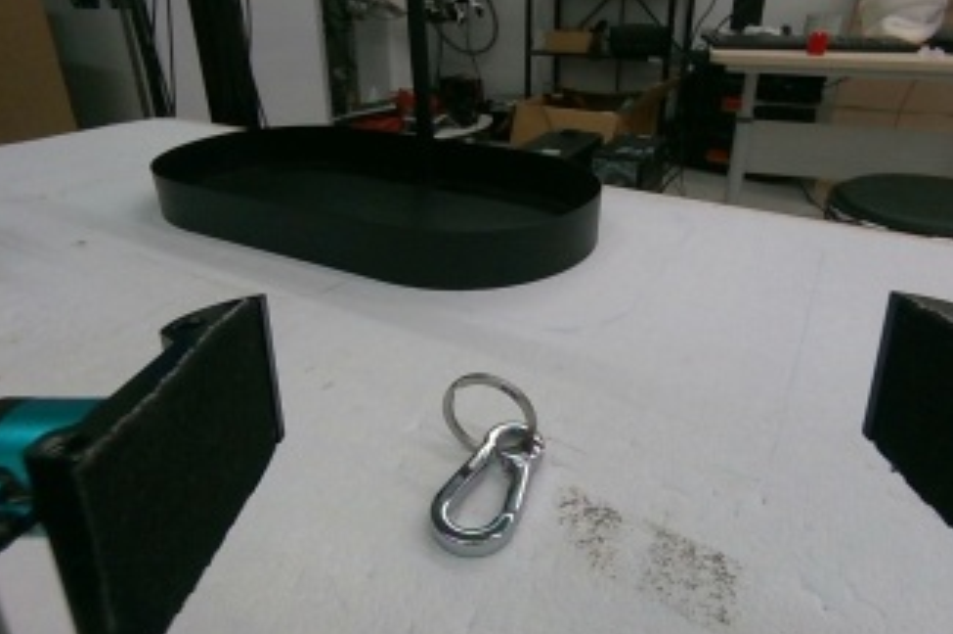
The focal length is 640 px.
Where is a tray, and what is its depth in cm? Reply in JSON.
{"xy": [368, 230], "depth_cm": 30.3}
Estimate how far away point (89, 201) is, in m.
0.426
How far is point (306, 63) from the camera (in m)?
2.061
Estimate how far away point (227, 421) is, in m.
0.076
